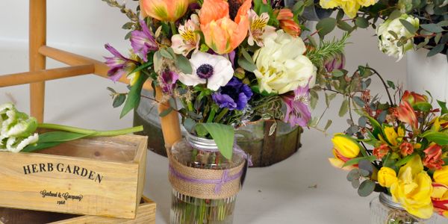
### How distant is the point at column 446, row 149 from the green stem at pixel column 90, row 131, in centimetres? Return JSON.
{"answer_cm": 50.6}

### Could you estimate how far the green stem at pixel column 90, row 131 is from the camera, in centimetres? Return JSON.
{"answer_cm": 166.0}

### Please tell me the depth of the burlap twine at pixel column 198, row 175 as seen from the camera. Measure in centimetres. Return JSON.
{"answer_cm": 165.1}

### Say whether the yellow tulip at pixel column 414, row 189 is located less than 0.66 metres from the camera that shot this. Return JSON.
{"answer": false}

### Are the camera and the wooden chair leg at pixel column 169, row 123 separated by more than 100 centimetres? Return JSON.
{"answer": true}

